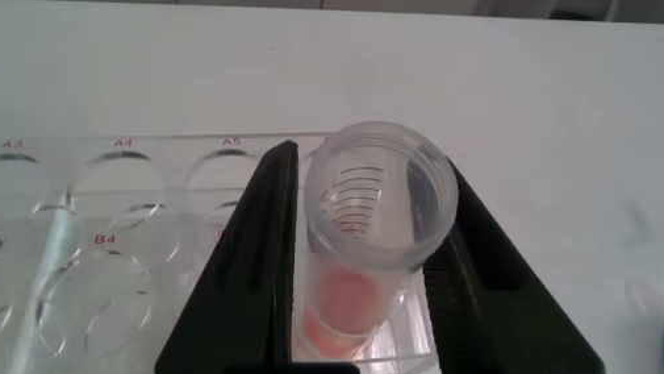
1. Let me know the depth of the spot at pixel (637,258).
about 23.4 cm
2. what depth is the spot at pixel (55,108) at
about 23.4 cm
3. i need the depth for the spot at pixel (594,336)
about 20.7 cm
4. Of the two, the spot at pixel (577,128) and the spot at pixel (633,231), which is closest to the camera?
the spot at pixel (633,231)
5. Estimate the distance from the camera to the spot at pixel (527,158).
about 26.0 cm
